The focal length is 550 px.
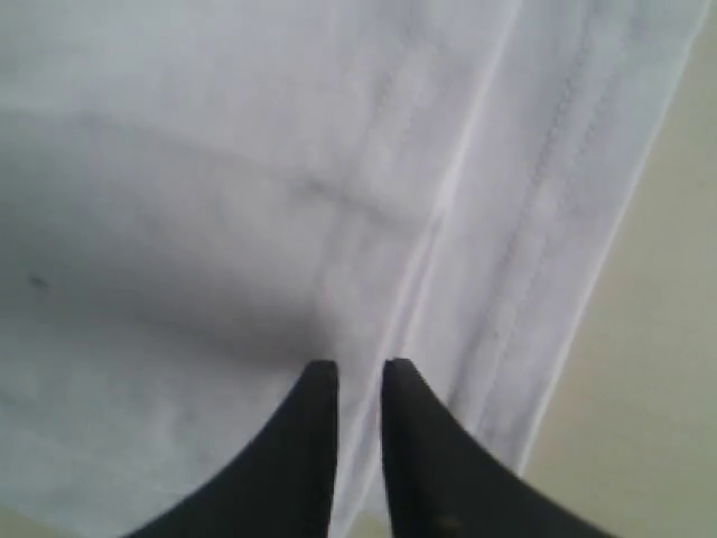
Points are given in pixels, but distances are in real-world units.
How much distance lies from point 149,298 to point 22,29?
0.234 ft

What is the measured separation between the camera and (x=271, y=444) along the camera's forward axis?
8.3 cm

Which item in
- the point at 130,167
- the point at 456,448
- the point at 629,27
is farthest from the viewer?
the point at 130,167

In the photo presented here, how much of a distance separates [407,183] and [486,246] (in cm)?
2.4

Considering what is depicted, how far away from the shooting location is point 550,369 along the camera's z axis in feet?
0.457

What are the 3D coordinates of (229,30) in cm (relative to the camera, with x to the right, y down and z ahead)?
(-2.9, -4.9, 12.6)

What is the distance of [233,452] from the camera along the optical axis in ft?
0.515

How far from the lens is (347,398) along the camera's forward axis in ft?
0.487

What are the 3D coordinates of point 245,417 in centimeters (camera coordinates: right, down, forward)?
(-3.1, 4.8, 15.5)

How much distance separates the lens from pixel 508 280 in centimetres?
13.4

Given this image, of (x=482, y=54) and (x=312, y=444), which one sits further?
(x=482, y=54)

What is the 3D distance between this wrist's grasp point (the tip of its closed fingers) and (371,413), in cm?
3.0

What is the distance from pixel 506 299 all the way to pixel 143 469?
11.6 cm

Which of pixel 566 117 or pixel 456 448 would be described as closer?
pixel 456 448

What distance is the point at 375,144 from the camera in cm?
12.9

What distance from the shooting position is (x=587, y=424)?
5.58 inches

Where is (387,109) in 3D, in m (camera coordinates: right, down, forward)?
(0.007, -0.031, 0.127)

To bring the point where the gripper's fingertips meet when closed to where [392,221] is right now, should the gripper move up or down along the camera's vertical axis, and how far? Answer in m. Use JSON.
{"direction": "up", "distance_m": 0.040}

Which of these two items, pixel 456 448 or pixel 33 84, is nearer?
pixel 456 448

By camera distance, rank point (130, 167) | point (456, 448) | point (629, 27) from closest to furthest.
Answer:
1. point (456, 448)
2. point (629, 27)
3. point (130, 167)

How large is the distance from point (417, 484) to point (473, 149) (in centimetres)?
7.8

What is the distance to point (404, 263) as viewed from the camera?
137mm

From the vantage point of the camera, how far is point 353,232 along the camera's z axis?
136 mm

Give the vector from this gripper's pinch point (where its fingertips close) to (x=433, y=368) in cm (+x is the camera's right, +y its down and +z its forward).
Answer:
(1.8, -0.2, 2.3)

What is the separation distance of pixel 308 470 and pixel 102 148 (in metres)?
0.101

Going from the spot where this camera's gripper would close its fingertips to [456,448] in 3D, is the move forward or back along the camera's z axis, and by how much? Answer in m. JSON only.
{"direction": "back", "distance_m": 0.039}
